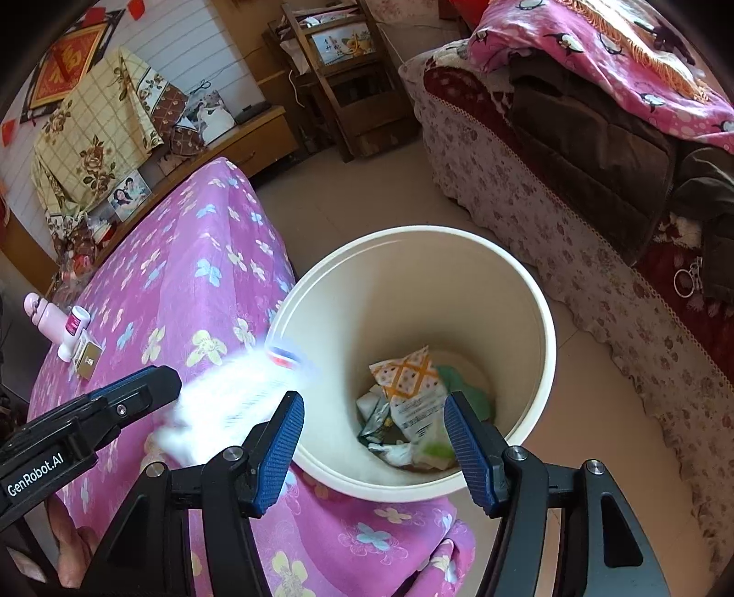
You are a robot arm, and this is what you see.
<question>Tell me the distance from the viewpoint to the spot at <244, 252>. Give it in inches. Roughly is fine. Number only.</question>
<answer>15</answer>
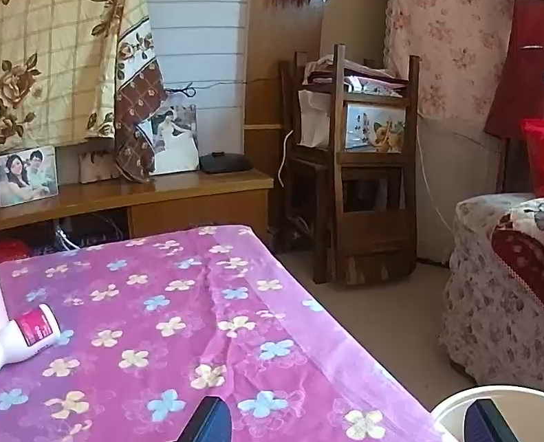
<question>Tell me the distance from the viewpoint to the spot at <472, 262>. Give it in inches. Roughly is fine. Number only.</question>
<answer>37</answer>
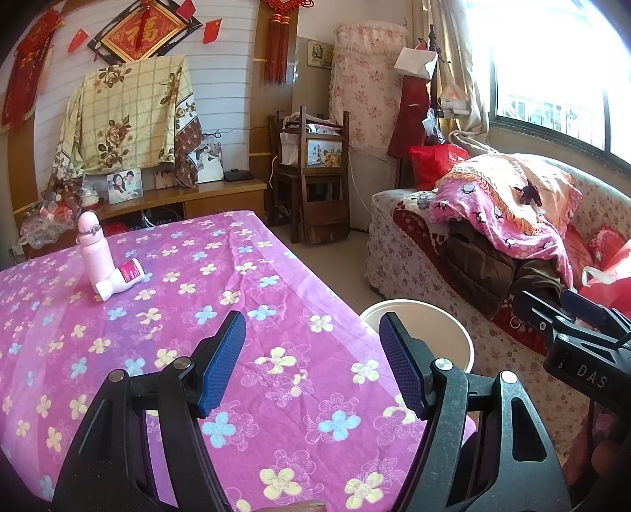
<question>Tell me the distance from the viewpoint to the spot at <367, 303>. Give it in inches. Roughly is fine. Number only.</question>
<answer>44</answer>
